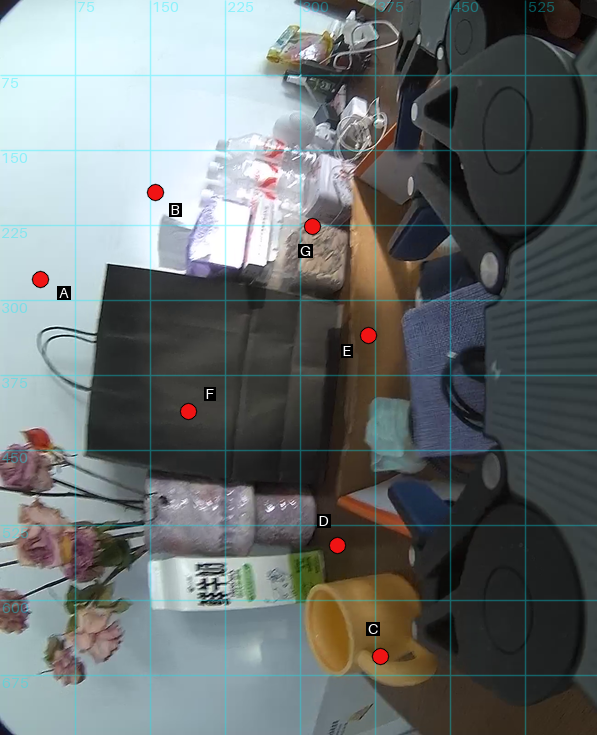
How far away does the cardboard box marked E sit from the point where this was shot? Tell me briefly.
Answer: The distance between the lens and the cardboard box marked E is 30.2 centimeters.
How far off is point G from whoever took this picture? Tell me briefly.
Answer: The estimated depth of point G from the camera is 46.6 centimeters.
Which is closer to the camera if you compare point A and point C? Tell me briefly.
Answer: Of point C and point A, the one nearer the lens is point C.
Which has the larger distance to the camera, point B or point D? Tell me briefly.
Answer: Of the two, point B and point D, the farther is point B.
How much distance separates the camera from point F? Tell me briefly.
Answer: Point F lies at roughly 41.7 centimeters from the camera.
